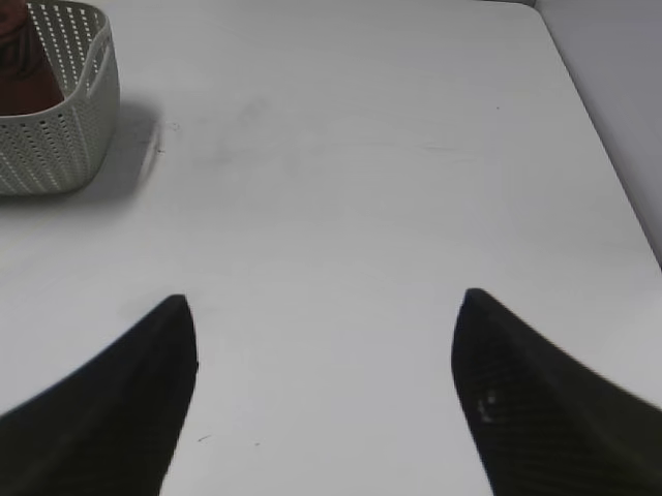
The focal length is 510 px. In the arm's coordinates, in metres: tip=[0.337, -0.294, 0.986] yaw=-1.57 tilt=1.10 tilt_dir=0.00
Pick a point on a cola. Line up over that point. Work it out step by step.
Cola: pixel (23, 72)
Where the gripper would land: below the picture
Gap right in the picture ≈ -0.199 m
Gap up in the picture ≈ 0.242 m
Picture right, in the arm's axes = (cos(yaw), sin(yaw)) = (cos(-1.57), sin(-1.57)) = (0.001, -1.000)
Picture up, in the arm's axes = (-sin(yaw), cos(yaw)) = (1.000, 0.001)
Move = gap right × picture right + gap up × picture up = -0.199 × (0.001, -1.000) + 0.242 × (1.000, 0.001) = (0.242, 0.199) m
New position = tip + move = (0.337, -0.294) + (0.242, 0.199) = (0.579, -0.095) m
Length of the move = √(0.242² + 0.199²) = 0.313 m
Lined up to begin with (within 0.02 m)? 0.313 ≥ 0.02, so no
